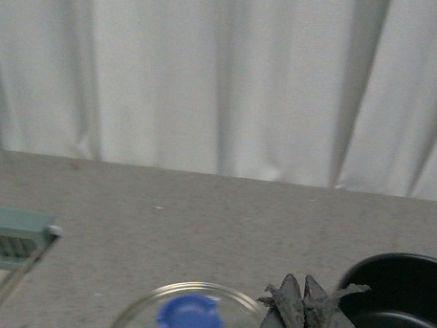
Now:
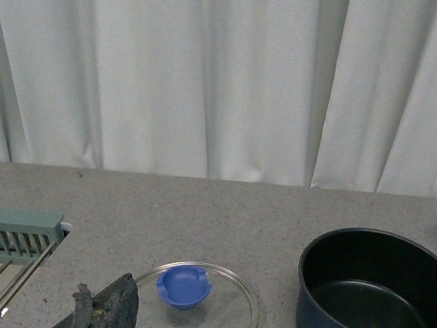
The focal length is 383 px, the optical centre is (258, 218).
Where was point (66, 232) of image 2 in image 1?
[55, 237]
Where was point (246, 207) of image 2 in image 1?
[262, 213]
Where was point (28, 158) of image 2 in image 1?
[17, 145]
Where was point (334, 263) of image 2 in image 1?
[370, 293]
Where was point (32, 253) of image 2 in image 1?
[16, 258]
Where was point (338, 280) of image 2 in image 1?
[374, 312]
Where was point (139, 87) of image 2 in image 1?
[142, 69]
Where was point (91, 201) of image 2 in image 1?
[85, 200]
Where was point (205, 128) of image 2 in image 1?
[217, 119]
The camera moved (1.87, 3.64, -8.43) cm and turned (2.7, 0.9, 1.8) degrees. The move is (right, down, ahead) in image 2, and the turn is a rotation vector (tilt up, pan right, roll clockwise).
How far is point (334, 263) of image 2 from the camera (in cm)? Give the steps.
Same point in image 1: (370, 293)
Lens distortion: small
Corrected for the turn = (370, 293) rotated by (-2.7, -0.9, -1.8) degrees = (367, 308)
Shift in y = 308 - 263 = 45 px
Pixels from centre = 308 - 218 = 90 px
Depth = (focal length * move down - pixels from centre * move ahead) / shift = (383 * 3.64 - 90 * (-8.43)) / 45 = (1394.12 - (-758.7)) / 45 = 2152.82 / 45 = 47.8 cm
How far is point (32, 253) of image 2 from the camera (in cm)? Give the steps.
Same point in image 1: (16, 258)
Lens distortion: small
Corrected for the turn = (16, 258) rotated by (-2.7, -0.9, -1.8) degrees = (8, 285)
Shift in y = 285 - 253 = 32 px
Pixels from centre = 285 - 218 = 67 px
Depth = (focal length * move down - pixels from centre * move ahead) / shift = (383 * 3.64 - 67 * (-8.43)) / 32 = (1394.12 - (-564.81)) / 32 = 1958.93 / 32 = 61.2 cm
